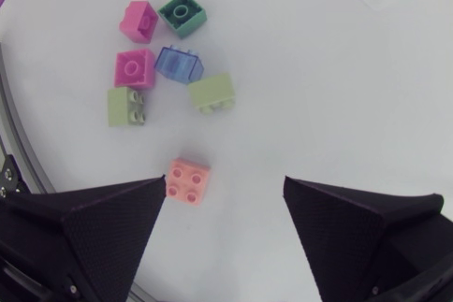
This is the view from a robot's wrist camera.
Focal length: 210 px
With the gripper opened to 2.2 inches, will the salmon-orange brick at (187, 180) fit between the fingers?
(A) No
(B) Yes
(B) Yes
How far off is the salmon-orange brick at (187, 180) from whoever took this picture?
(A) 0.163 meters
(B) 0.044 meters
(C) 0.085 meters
(A) 0.163 meters
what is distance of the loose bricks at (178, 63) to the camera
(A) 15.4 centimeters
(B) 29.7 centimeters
(A) 15.4 centimeters
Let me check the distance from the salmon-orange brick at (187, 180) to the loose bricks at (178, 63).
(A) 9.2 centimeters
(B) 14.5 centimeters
(A) 9.2 centimeters
